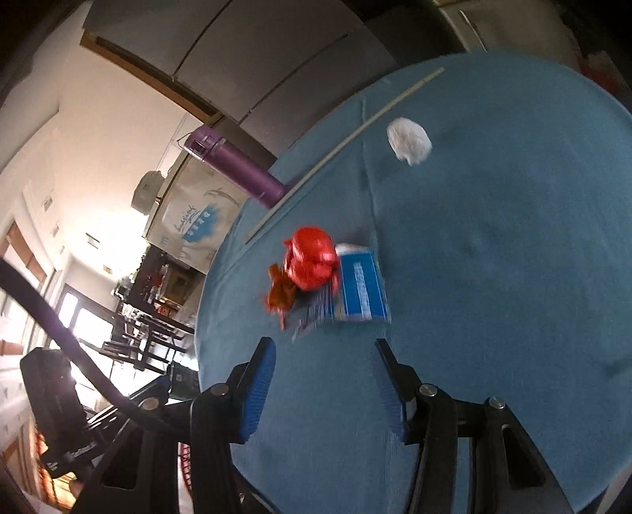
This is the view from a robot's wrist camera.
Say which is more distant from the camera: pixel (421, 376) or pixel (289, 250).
pixel (289, 250)
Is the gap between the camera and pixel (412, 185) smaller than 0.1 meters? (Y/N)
N
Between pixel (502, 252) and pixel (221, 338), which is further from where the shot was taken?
pixel (221, 338)
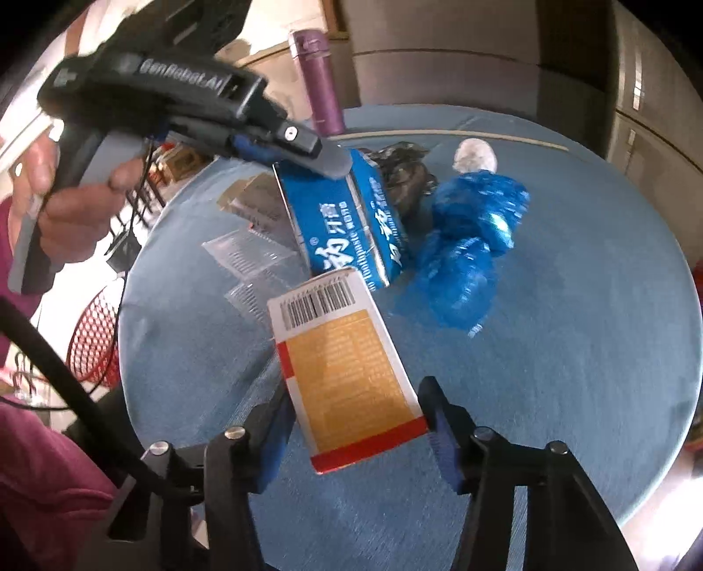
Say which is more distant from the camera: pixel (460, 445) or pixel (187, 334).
pixel (187, 334)
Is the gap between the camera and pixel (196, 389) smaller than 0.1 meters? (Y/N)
N
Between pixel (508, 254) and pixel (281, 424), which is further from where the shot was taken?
pixel (508, 254)
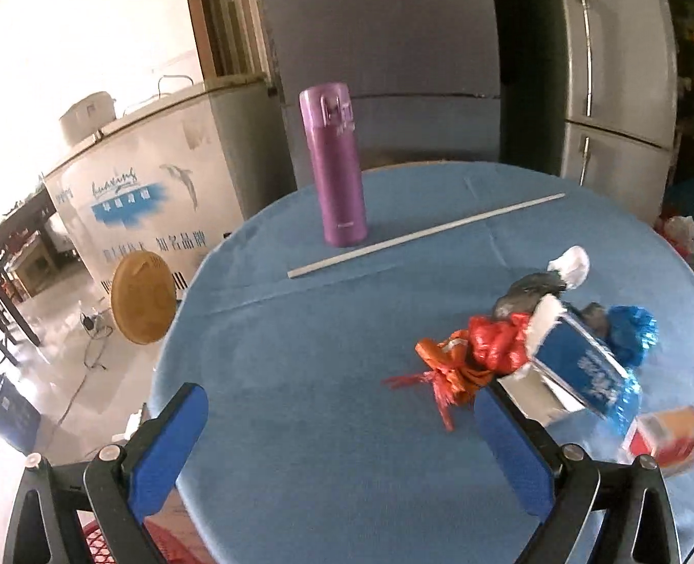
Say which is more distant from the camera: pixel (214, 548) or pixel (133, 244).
pixel (133, 244)
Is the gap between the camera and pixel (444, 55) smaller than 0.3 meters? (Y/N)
N
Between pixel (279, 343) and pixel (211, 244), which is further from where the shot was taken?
pixel (211, 244)
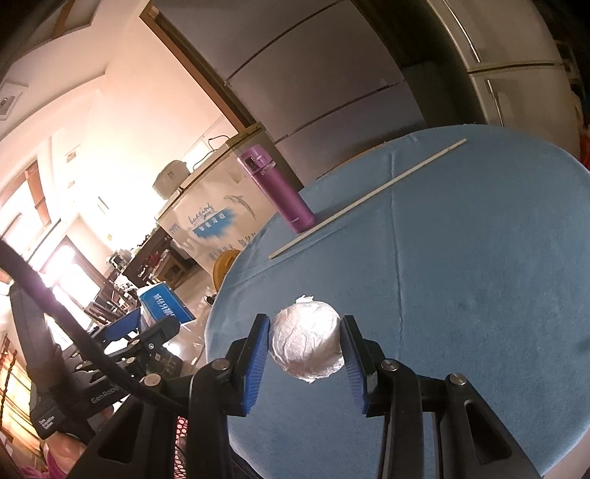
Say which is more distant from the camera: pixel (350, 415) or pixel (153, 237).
pixel (153, 237)
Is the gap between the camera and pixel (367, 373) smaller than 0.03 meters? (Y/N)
N
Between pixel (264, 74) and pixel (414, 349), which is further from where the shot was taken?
pixel (264, 74)
